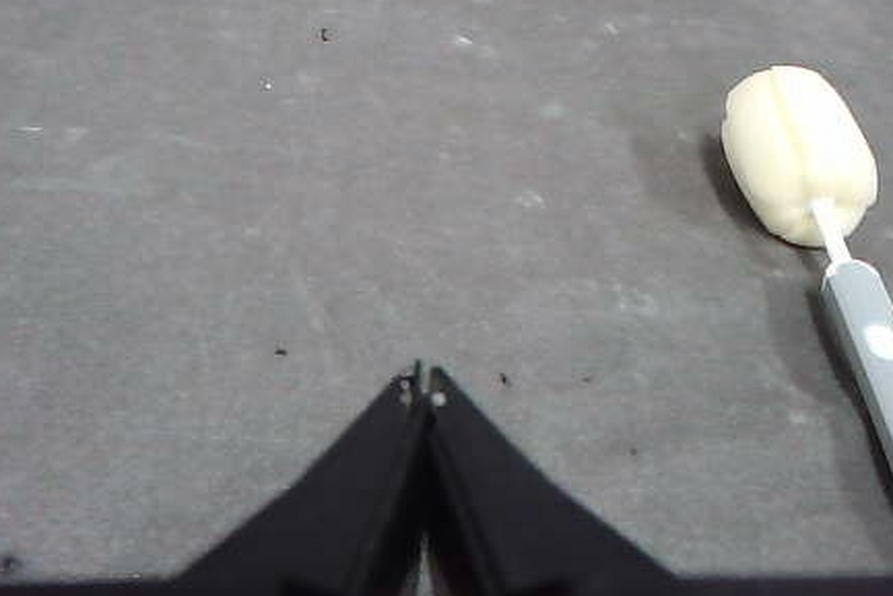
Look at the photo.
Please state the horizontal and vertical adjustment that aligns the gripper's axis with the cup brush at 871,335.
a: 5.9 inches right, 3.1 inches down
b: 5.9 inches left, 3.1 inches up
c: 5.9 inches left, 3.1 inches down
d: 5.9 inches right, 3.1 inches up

a

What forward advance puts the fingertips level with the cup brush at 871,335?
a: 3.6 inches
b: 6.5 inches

b

